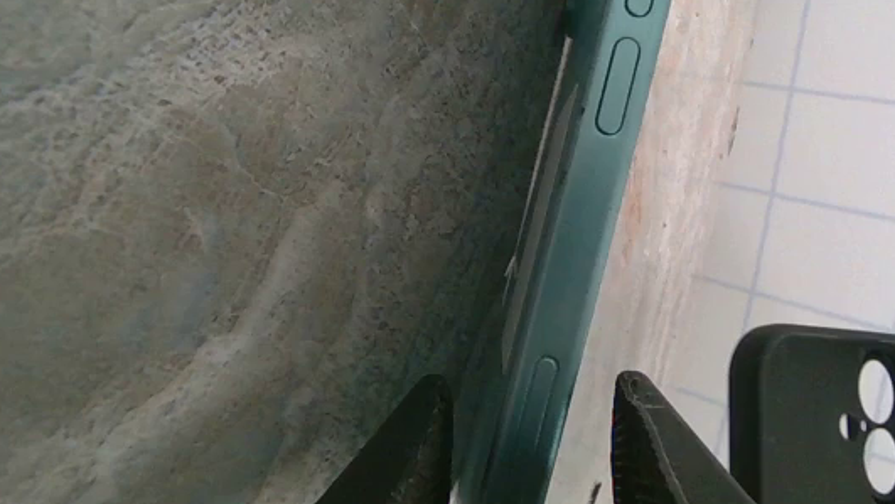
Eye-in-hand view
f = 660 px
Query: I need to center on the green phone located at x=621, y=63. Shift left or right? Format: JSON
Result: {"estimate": "right"}
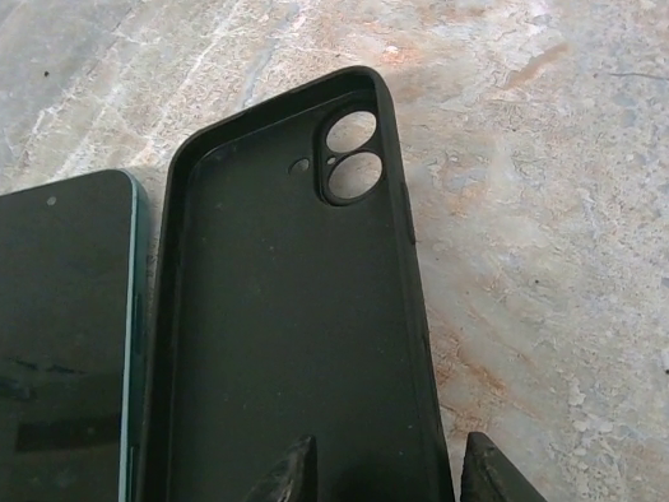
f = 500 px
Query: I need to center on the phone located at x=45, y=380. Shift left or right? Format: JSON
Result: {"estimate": "left"}
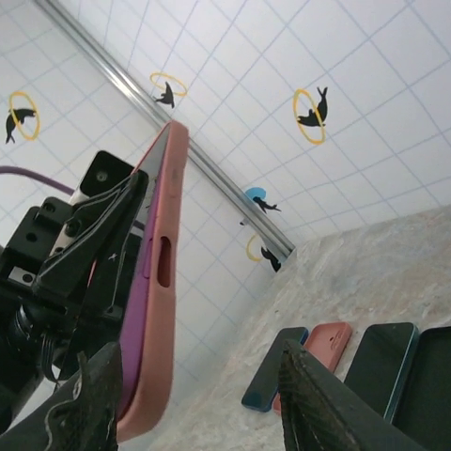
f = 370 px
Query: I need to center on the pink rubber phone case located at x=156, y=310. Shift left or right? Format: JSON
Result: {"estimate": "left"}
